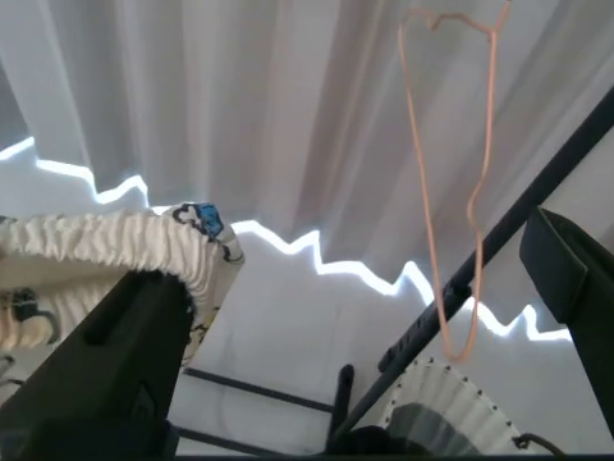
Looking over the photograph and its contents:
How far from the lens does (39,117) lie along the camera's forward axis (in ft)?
3.85

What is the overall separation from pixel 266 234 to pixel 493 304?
0.74m

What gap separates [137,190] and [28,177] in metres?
0.32

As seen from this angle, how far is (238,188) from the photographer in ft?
4.03

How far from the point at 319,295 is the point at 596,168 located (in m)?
0.80

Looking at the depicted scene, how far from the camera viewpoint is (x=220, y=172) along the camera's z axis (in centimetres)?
118.7

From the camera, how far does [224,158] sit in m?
1.15

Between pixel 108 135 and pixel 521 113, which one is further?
pixel 108 135

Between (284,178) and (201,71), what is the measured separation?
340 millimetres

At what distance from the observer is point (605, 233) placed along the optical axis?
3.002ft

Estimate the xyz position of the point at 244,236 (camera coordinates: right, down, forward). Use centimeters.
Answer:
(-19.4, 1.7, 134.3)

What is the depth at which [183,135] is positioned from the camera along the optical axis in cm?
112.2

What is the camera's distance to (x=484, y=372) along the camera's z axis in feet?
4.01

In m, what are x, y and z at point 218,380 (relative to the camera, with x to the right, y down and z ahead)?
(-0.227, 0.387, 1.091)

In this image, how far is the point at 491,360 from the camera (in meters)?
1.25

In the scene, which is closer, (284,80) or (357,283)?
(284,80)

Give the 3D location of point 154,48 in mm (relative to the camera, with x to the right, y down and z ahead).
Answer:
(-336, -403, 940)

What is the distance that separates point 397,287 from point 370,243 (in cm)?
19.7

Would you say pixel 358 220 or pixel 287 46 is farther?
pixel 358 220

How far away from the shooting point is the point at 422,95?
0.85 m

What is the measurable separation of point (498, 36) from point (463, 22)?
68 millimetres
